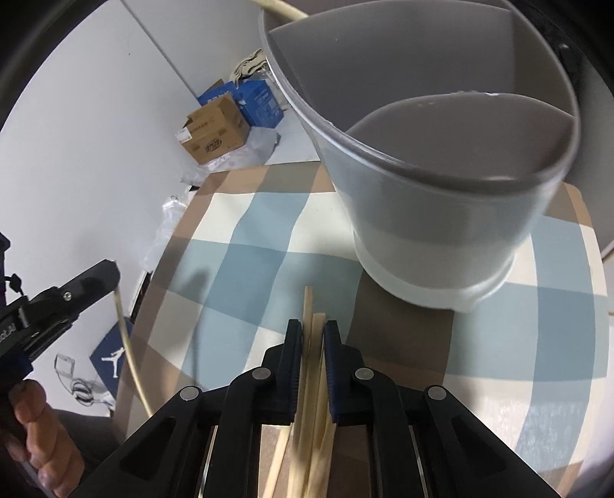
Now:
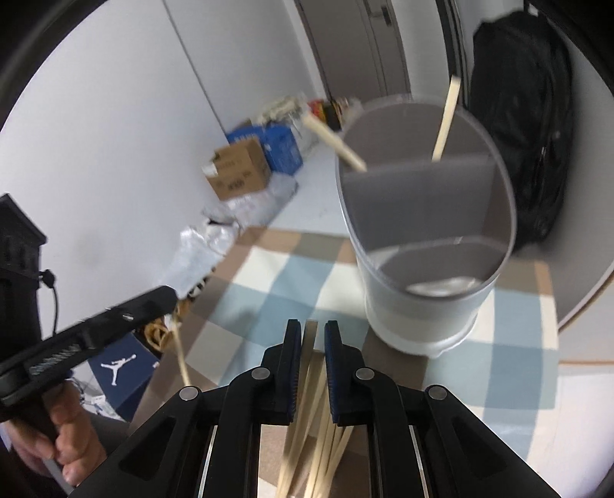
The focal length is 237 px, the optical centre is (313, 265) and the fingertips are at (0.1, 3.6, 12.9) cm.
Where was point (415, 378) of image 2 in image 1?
[439, 345]
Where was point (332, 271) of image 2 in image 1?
[306, 204]
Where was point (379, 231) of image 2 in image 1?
[353, 103]
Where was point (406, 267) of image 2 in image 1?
[410, 134]
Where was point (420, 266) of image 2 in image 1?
[437, 141]
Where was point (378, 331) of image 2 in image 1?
[377, 277]
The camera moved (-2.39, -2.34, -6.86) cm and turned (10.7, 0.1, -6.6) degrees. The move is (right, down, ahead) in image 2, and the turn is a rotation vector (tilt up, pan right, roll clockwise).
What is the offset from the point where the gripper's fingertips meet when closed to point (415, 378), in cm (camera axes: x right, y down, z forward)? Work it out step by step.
Match in image 1: (439, 345)
Lens distortion: too large to triangulate
Estimated depth: about 17.5 cm
Right of the camera: about 8.8 cm
Down from the camera: about 9.8 cm
From the fingertips = (right, down, depth) - fingertips = (8.8, 9.8, 17.5) - (0.1, 3.6, 12.9) = (8.7, 6.2, 4.6) cm
Between the fingers? no
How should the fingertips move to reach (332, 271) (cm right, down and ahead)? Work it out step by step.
Match in image 1: (306, 204)
Lens distortion: small
With the camera's turn undone = (306, 204) rotated by (-10.7, -0.1, 6.6) degrees = (310, 249)
Parallax in x = 310 - 332 = -22 px
Pixels from centre = 310 - 313 = -3 px
Depth = (focal length * move right - pixels from centre * move ahead) / parallax = (237 * (-2.39) - (-3) * (-6.86)) / (-22) = (-566.43 - 20.58) / (-22) = -587.01 / (-22) = 26.7 cm
Right of the camera = (x - centre x) * depth / focal length = (332 - 313) * 26.7 / 237 = 2.1 cm
Down from the camera = (y - centre y) * depth / focal length = (271 - 265) * 26.7 / 237 = 0.7 cm
From the fingertips = (right, down, depth) - fingertips = (2.1, 0.7, 26.7) - (0.1, 3.6, 12.9) = (2.0, -2.9, 13.8) cm
Between the fingers? no
